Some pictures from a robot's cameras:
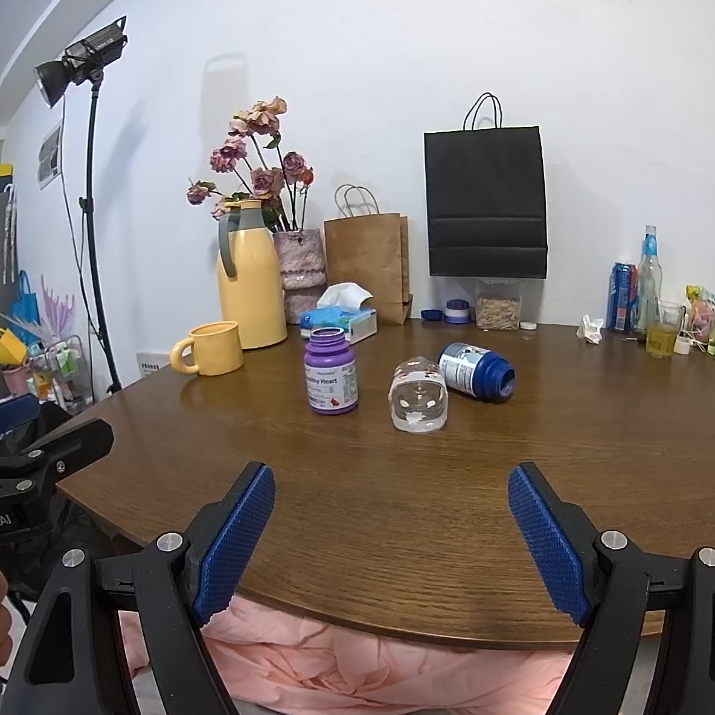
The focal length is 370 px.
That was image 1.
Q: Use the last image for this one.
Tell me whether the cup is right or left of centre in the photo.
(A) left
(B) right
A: (B) right
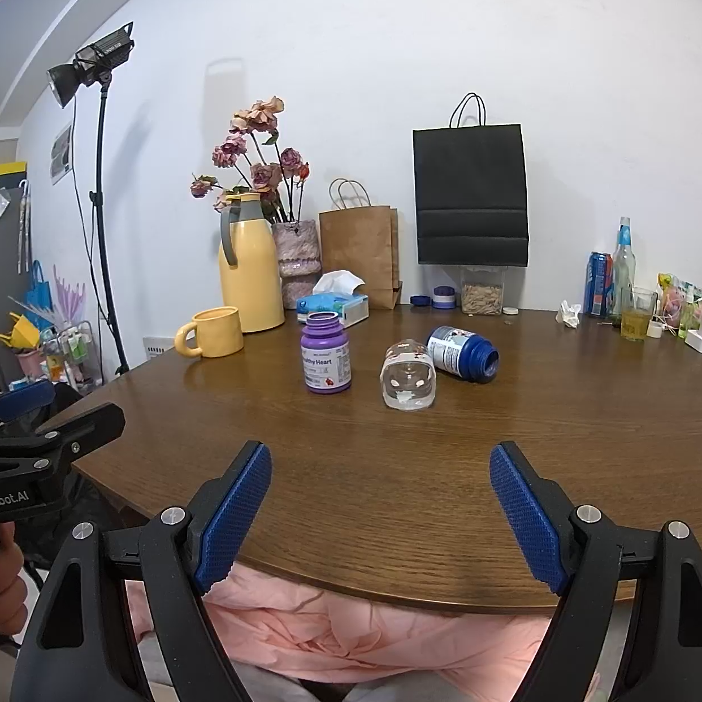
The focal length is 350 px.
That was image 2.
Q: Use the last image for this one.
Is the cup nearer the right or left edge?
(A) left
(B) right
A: (B) right
